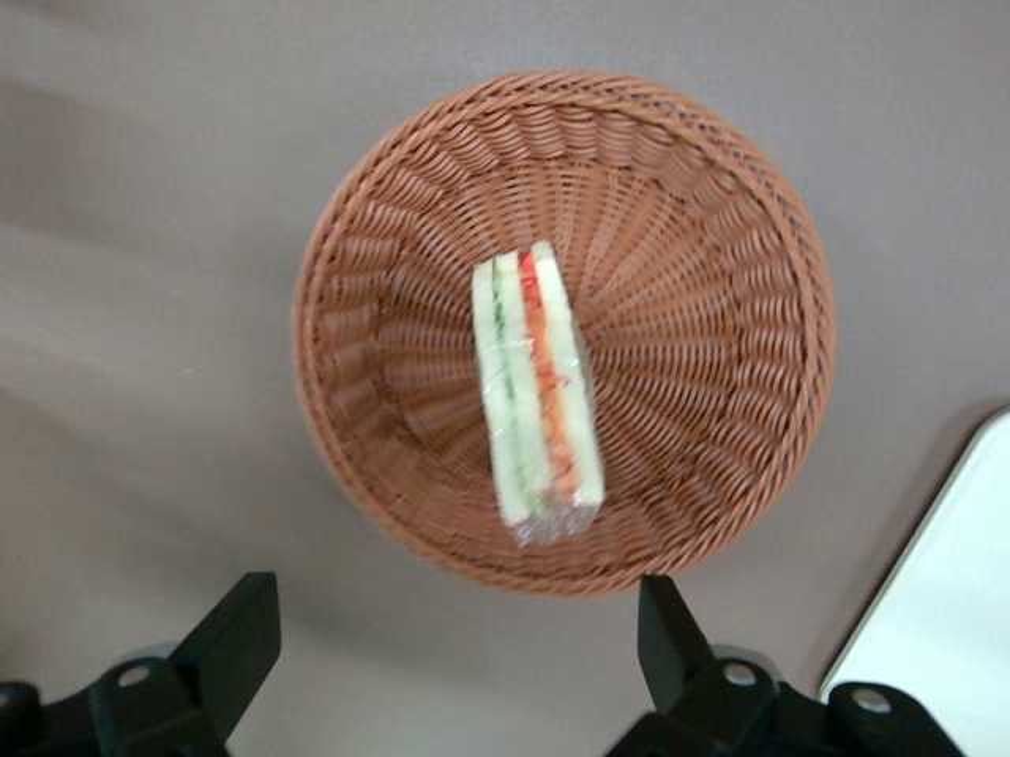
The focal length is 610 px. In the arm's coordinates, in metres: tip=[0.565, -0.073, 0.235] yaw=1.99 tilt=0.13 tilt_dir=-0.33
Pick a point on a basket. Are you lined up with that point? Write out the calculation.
Basket: pixel (682, 235)
Going straight down, the gripper lands at: (506, 424)
Offset right in the image ≈ 0.094 m
Offset up in the image ≈ 0.085 m
Image right, in the arm's axes = (cos(yaw), sin(yaw)) = (cos(1.99), sin(1.99)) = (-0.407, 0.913)
Image up, in the arm's axes = (-sin(yaw), cos(yaw)) = (-0.913, -0.407)
Move = offset right × image right + offset up × image up = 0.094 × (-0.407, 0.913) + 0.085 × (-0.913, -0.407) = (-0.116, 0.051) m
Target = tip + move = (0.565, -0.073) + (-0.116, 0.051) = (0.449, -0.022) m
Distance to move = √((-0.116)² + 0.051²) = 0.127 m
Lined up (within 0.02 m)? 0.127 ≥ 0.02, so no
